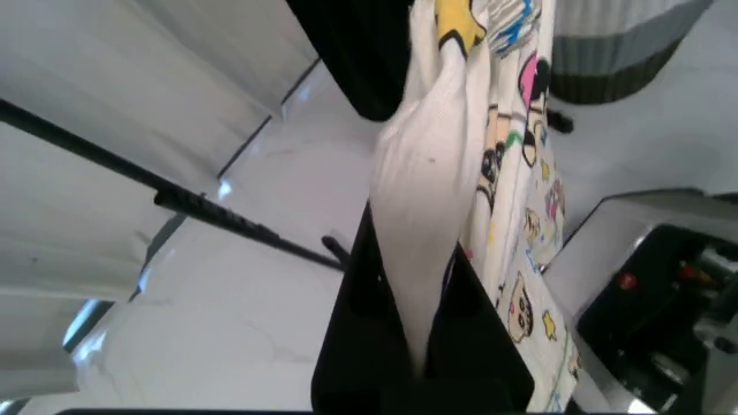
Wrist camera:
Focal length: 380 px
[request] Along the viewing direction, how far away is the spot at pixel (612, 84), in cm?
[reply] 97.3
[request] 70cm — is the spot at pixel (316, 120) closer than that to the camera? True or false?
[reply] False
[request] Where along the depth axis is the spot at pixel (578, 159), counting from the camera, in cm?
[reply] 104.4
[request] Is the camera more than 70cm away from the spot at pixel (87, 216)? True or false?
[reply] True
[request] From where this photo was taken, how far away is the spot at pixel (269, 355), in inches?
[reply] 48.0
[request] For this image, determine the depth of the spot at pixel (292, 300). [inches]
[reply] 49.3
